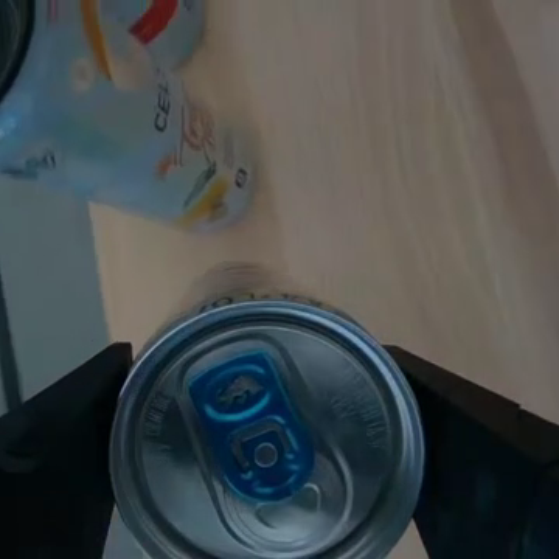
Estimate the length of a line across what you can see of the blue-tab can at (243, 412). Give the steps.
Real span ≈ 4.8 cm
Endpoints: (118, 412), (416, 412)
Span in the image = 416 - 118 = 298 px
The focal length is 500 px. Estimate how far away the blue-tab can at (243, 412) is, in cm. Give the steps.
Distance from the camera = focal length * real span / span in the image = 500 * 4.8 / 298 = 8.1 cm
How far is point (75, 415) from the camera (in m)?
0.070
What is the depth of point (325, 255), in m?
0.235
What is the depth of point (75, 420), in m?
0.069
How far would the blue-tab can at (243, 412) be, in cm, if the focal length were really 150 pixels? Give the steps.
Distance from the camera = focal length * real span / span in the image = 150 * 4.8 / 298 = 2.4 cm
